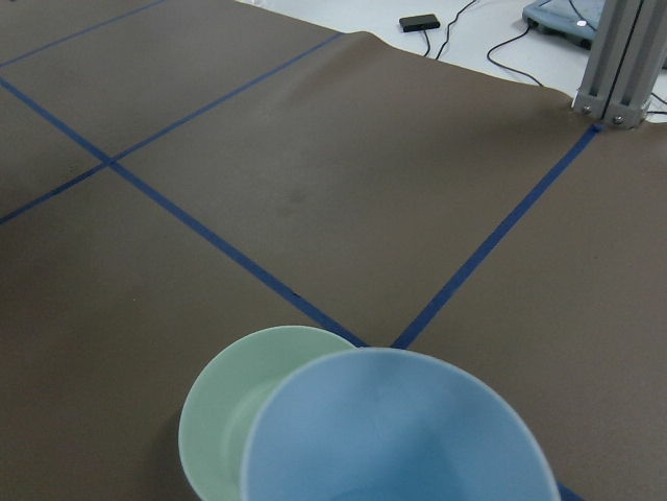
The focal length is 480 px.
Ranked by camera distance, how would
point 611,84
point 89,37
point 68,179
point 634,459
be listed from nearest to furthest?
point 634,459 < point 611,84 < point 68,179 < point 89,37

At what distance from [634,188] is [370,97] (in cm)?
30.0

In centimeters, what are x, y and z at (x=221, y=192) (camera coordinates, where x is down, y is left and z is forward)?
(-5.6, 11.3, 48.2)

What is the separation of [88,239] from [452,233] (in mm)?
338

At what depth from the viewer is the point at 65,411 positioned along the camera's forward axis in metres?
0.339

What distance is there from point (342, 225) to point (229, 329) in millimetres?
136

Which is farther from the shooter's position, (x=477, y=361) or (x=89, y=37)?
(x=89, y=37)

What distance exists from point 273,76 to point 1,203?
0.350 metres

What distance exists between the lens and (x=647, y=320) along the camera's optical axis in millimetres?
344

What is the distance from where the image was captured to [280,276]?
40.2 cm

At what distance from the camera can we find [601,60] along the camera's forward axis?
494mm

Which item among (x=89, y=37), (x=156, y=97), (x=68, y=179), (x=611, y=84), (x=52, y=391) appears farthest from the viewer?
(x=89, y=37)

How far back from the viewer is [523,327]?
351 millimetres

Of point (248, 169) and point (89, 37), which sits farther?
point (89, 37)

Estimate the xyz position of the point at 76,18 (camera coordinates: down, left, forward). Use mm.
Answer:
(-397, 444, 826)

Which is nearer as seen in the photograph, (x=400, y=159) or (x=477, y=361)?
(x=477, y=361)

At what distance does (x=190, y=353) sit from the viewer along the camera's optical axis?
360mm

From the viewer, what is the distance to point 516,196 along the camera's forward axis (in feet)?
1.447

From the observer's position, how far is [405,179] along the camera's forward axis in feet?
1.550

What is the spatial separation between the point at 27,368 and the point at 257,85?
16.57 inches

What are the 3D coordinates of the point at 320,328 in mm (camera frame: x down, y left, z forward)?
(60, 10, 364)

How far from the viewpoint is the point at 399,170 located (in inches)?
18.98

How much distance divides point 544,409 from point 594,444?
3.3cm
